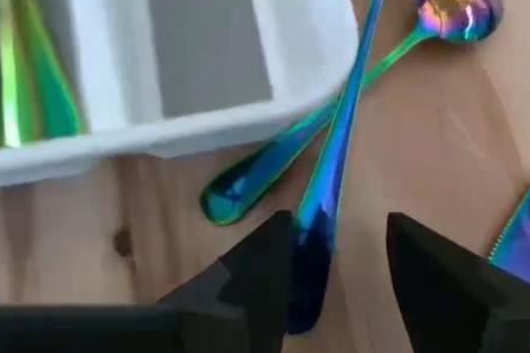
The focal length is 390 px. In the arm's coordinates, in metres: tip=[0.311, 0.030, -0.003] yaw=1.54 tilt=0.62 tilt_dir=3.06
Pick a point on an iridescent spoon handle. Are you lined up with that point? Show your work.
Iridescent spoon handle: at (331, 177)
Going straight down, the gripper lands at: (340, 230)
Error right in the image: about -0.002 m
Error up in the image: about 0.016 m
Image right, in the arm's axes = (cos(yaw), sin(yaw)) = (cos(1.54), sin(1.54)) = (0.031, 1.000)
Image up, in the arm's axes = (-sin(yaw), cos(yaw)) = (-1.000, 0.031)
Move = error right * image right + error up * image up = -0.002 * (0.031, 1.000) + 0.016 * (-1.000, 0.031) = (-0.016, -0.002) m
New position = tip + move = (0.311, 0.030) + (-0.016, -0.002) = (0.295, 0.028) m
Distance to move = sqrt((-0.016)^2 + (-0.002)^2) = 0.016 m
Lined up (within 0.02 m)? 0.016 < 0.02, so yes
